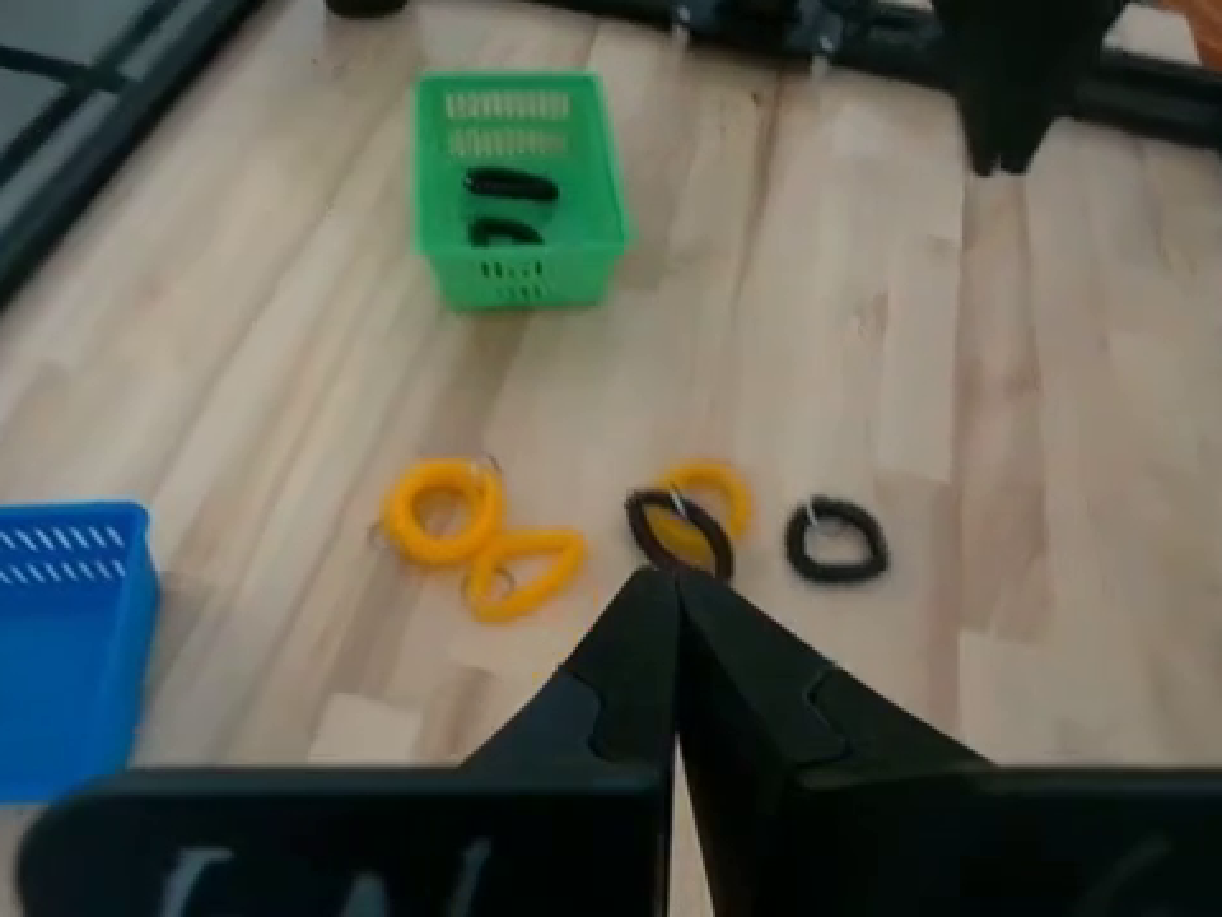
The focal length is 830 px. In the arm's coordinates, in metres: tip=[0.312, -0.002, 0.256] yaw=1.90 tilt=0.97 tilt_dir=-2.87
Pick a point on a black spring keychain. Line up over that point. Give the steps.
Black spring keychain: at (823, 510)
Where the gripper would land: (567, 903)
Offset right in the picture ≈ 0.124 m
Offset up in the picture ≈ 0.178 m
Picture right, in the arm's axes = (cos(yaw), sin(yaw)) = (cos(1.90), sin(1.90)) = (-0.323, 0.946)
Picture up, in the arm's axes = (-sin(yaw), cos(yaw)) = (-0.946, -0.323)
Move = offset right × picture right + offset up × picture up = 0.124 × (-0.323, 0.946) + 0.178 × (-0.946, -0.323) = (-0.208, 0.060) m
Goal = tip + move = (0.312, -0.002) + (-0.208, 0.060) = (0.104, 0.058) m
Length of the move = √((-0.208)² + 0.060²) = 0.216 m
Lined up already (within 0.02 m)? 0.216 ≥ 0.02, so no
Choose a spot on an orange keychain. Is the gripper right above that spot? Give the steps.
Orange keychain: at (444, 475)
Where the gripper would land: (567, 903)
Offset right in the picture ≈ -0.067 m
Offset up in the picture ≈ 0.182 m
Picture right, in the arm's axes = (cos(yaw), sin(yaw)) = (cos(1.90), sin(1.90)) = (-0.323, 0.946)
Picture up, in the arm's axes = (-sin(yaw), cos(yaw)) = (-0.946, -0.323)
Move = offset right × picture right + offset up × picture up = -0.067 × (-0.323, 0.946) + 0.182 × (-0.946, -0.323) = (-0.151, -0.122) m
Goal = tip + move = (0.312, -0.002) + (-0.151, -0.122) = (0.161, -0.124) m
Length of the move = √((-0.151)² + (-0.122)²) = 0.194 m
Lined up (within 0.02 m)? 0.194 ≥ 0.02, so no
